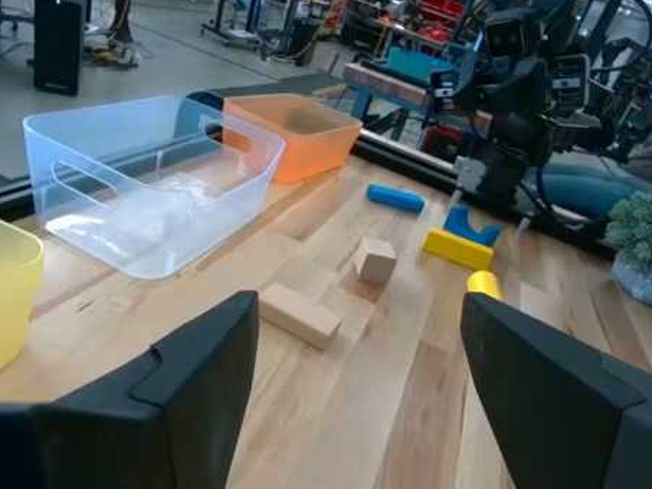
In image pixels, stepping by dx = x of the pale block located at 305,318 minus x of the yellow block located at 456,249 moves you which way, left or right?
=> Left.
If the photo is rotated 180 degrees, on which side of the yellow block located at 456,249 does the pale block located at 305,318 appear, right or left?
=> Right.
